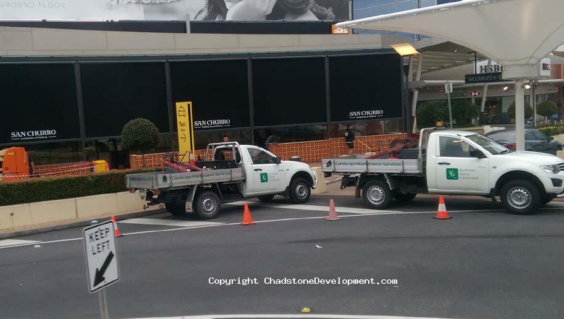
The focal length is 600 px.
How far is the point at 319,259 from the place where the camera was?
397 inches

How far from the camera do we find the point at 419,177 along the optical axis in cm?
1487

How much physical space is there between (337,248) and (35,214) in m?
8.89

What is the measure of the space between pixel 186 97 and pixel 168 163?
10.0 metres

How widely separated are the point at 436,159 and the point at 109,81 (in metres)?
14.4

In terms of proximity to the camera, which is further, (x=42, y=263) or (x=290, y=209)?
(x=290, y=209)

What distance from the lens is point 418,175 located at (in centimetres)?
1463

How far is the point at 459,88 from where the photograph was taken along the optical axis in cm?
5224

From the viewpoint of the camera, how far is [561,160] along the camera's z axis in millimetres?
13539

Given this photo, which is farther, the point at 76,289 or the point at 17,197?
the point at 17,197

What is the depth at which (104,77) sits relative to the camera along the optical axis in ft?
77.3

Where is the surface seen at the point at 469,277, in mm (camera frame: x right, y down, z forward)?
(2702, 1693, 8578)

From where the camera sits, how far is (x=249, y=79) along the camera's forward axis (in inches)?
1023

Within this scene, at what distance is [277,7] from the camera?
37839 millimetres

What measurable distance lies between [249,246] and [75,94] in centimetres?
1438

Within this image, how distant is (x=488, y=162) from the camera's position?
13.6 meters

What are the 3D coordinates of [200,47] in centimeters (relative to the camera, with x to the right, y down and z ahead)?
(-365, -500, 2685)

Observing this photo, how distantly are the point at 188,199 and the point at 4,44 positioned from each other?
41.3 feet

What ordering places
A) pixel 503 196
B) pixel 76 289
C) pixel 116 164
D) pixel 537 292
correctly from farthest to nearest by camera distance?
pixel 116 164
pixel 503 196
pixel 76 289
pixel 537 292

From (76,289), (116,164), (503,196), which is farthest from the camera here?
(116,164)

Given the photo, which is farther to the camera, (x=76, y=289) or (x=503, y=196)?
(x=503, y=196)

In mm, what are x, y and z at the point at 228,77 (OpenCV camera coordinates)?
(-2282, -3518, 25740)

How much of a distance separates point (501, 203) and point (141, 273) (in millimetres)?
8967
